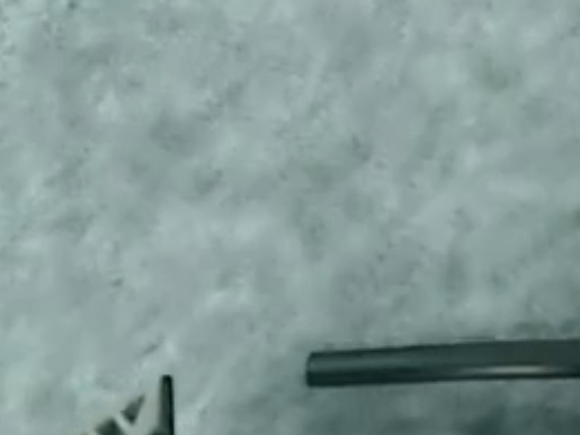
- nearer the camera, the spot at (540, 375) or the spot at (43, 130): spot at (540, 375)
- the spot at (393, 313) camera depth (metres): 0.15
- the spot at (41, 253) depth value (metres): 0.17
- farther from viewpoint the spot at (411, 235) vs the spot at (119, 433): spot at (411, 235)
